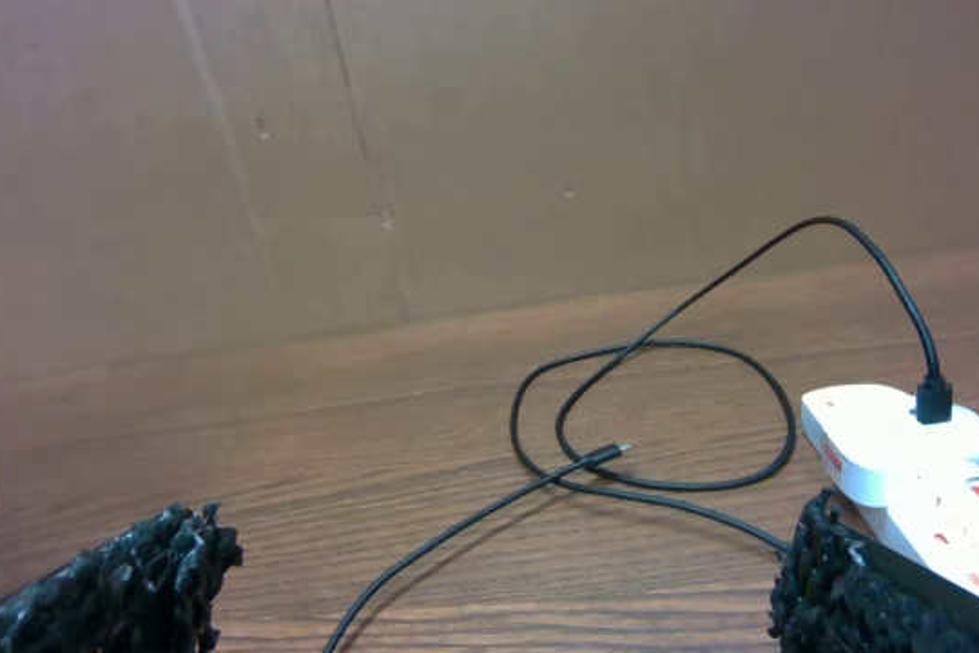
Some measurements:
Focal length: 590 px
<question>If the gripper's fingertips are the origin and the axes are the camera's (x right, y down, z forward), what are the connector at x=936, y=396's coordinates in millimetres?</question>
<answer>(200, -1, 175)</answer>
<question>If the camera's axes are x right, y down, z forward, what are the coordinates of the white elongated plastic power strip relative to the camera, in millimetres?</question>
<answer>(199, 86, 261)</answer>
